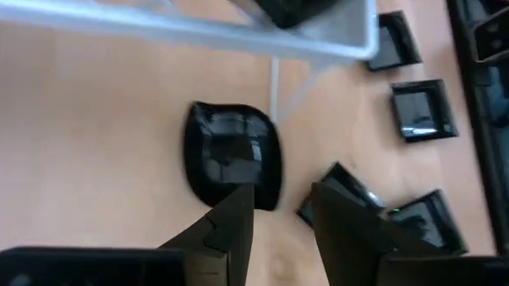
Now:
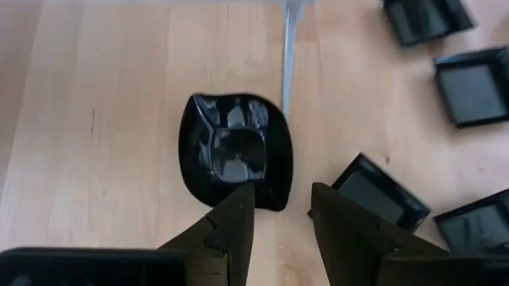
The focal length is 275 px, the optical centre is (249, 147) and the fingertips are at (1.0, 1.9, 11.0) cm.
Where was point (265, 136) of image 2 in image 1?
[259, 143]
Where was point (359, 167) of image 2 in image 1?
[334, 171]
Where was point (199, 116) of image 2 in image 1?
[198, 122]
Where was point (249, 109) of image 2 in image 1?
[243, 118]
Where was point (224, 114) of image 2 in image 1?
[221, 122]
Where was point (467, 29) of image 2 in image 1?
[414, 63]
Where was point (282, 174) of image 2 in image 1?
[273, 176]
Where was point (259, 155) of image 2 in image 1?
[254, 159]
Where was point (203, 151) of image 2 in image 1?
[203, 154]
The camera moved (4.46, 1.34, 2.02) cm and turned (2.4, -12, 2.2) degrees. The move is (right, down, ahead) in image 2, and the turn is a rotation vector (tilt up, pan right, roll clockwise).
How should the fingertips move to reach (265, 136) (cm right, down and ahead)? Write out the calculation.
In image 1: (259, 143)
Lens distortion: small
Without the rotation = (259, 143) rotated by (-2.4, 12, -2.2) degrees = (318, 153)
Shift in x = 318 - 265 = 53 px
Pixels from centre = 318 - 249 = 69 px
Depth = (focal length * move right - pixels from centre * move ahead) / shift = (275 * 4.46 - 69 * 2.02) / 53 = (1226.5 - 139.38) / 53 = 1087.12 / 53 = 20.5 cm
Right of the camera = (x - centre x) * depth / focal length = (265 - 249) * 20.5 / 275 = 1.2 cm
Down from the camera = (y - centre y) * depth / focal length = (136 - 147) * 20.5 / 275 = -0.8 cm
From the fingertips = (right, down, depth) - fingertips = (1.2, -0.8, 20.5) - (1.0, 1.9, 11.0) = (0.2, -2.7, 9.5) cm
Is that point where the fingertips would close? no
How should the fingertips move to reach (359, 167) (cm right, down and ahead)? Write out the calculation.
In image 1: (334, 171)
Lens distortion: small
Without the rotation = (334, 171) rotated by (-2.4, 12, -2.2) degrees = (404, 181)
Shift in x = 404 - 359 = 45 px
Pixels from centre = 404 - 249 = 155 px
Depth = (focal length * move right - pixels from centre * move ahead) / shift = (275 * 4.46 - 155 * 2.02) / 45 = (1226.5 - 313.1) / 45 = 913.4 / 45 = 20.3 cm
Right of the camera = (x - centre x) * depth / focal length = (359 - 249) * 20.3 / 275 = 8.1 cm
Down from the camera = (y - centre y) * depth / focal length = (167 - 147) * 20.3 / 275 = 1.5 cm
From the fingertips = (right, down, depth) - fingertips = (8.1, 1.5, 20.3) - (1.0, 1.9, 11.0) = (7.1, -0.4, 9.3) cm
Is that point where the fingertips would close? no
